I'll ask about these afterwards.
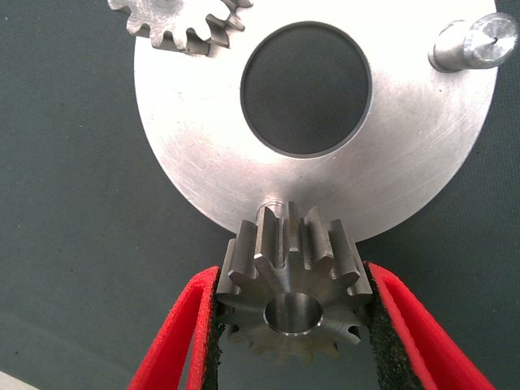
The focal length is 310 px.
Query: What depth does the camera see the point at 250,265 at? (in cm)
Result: 8 centimeters.
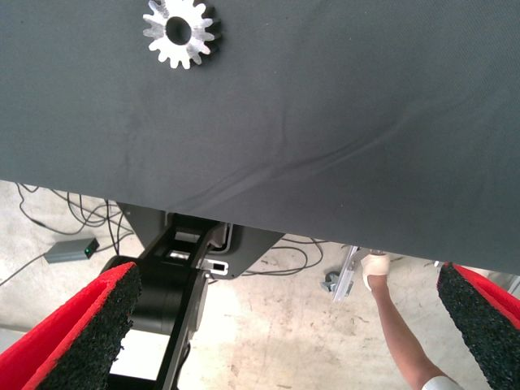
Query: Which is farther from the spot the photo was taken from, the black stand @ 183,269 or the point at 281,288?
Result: The point at 281,288.
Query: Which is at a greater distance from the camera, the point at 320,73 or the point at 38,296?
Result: The point at 38,296.
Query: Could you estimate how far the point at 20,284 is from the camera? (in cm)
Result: 178 centimeters.
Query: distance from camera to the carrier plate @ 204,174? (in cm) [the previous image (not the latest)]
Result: 13 centimeters.
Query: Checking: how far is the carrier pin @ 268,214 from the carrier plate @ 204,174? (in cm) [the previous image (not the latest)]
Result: 5 centimeters.
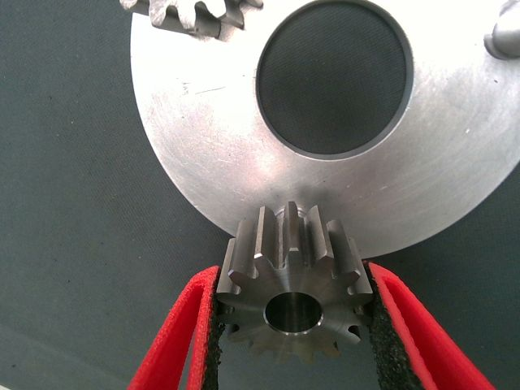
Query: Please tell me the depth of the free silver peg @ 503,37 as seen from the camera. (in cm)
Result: 9 centimeters.
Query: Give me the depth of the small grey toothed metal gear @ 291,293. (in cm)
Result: 9 centimeters.
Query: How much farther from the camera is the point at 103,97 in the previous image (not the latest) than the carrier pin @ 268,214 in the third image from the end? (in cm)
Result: 13 centimeters.
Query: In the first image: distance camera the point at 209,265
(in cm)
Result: 16 centimeters.
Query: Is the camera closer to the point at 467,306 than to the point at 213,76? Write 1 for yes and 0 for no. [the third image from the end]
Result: 0
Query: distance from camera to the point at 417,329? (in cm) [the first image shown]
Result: 7 centimeters.
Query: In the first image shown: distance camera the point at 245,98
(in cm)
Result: 13 centimeters.
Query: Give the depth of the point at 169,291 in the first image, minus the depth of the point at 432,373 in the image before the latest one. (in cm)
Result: -84 centimeters.
